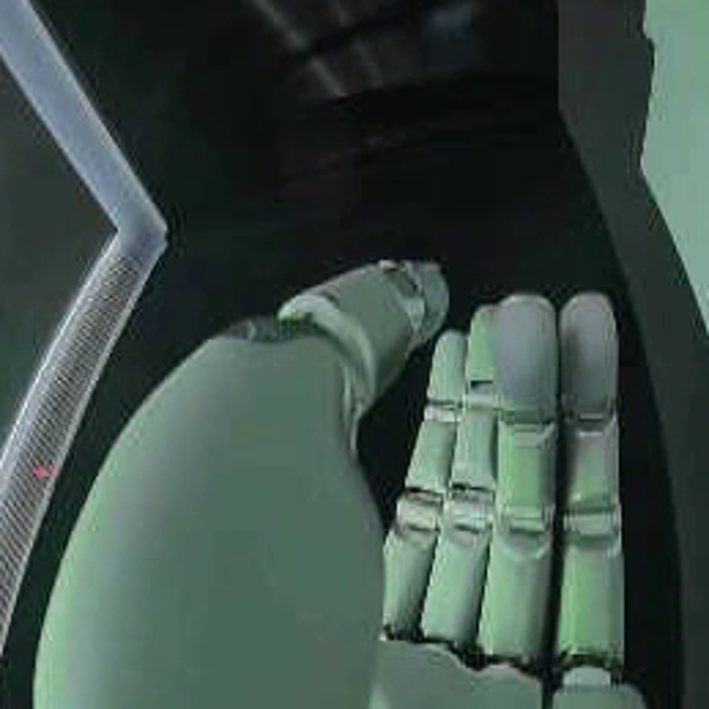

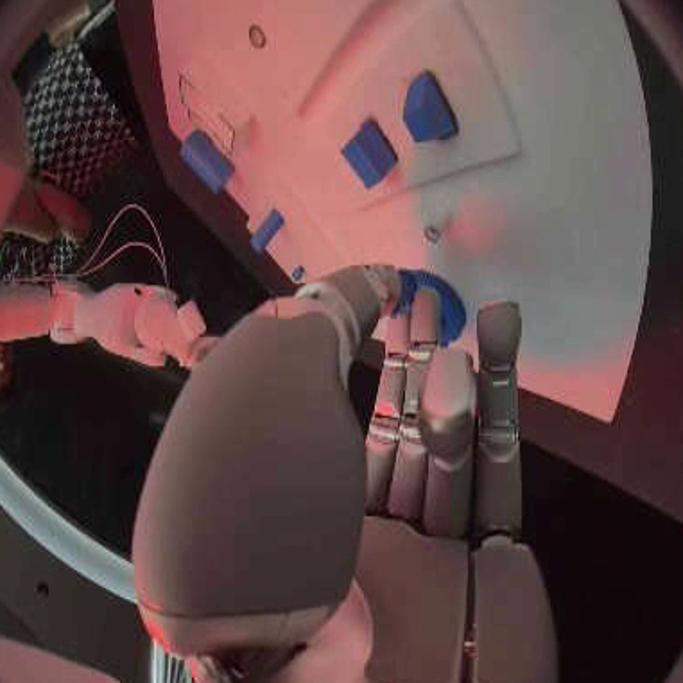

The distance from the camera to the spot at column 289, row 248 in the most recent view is 0.3 m.
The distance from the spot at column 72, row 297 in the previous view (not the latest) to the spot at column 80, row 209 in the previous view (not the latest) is 0.3 m.
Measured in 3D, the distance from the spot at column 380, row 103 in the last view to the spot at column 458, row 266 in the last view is 0.1 m.
